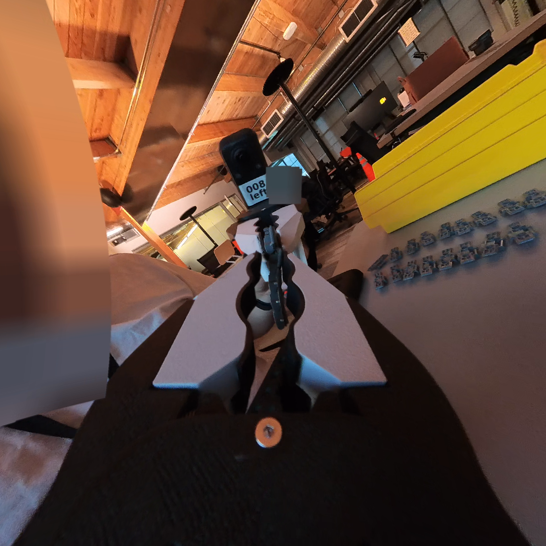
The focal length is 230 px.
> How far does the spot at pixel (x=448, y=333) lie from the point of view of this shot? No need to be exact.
0.19 metres
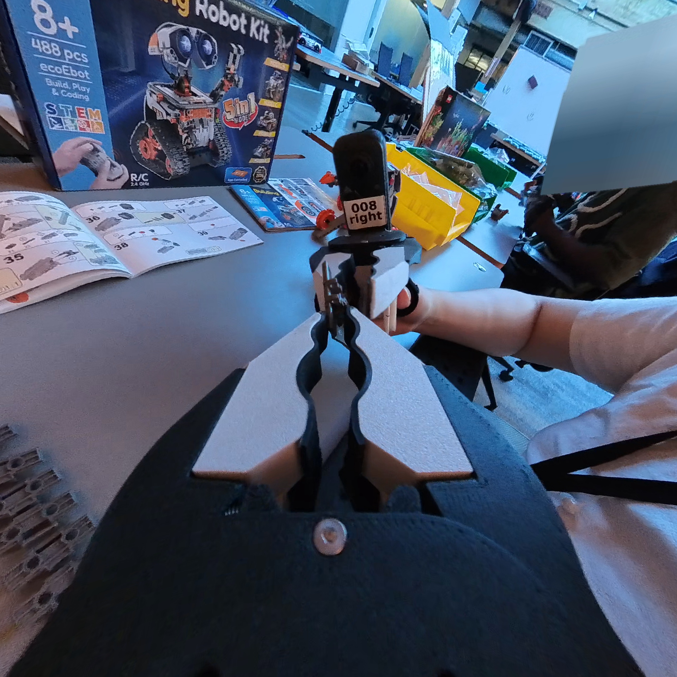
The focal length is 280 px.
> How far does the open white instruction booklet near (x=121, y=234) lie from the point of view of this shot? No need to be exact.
0.32 metres
